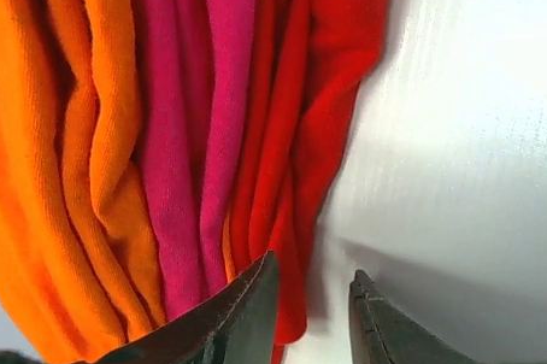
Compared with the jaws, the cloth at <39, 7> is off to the left.
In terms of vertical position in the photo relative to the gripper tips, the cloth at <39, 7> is further up.
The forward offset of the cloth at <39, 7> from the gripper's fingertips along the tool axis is 1 inch.
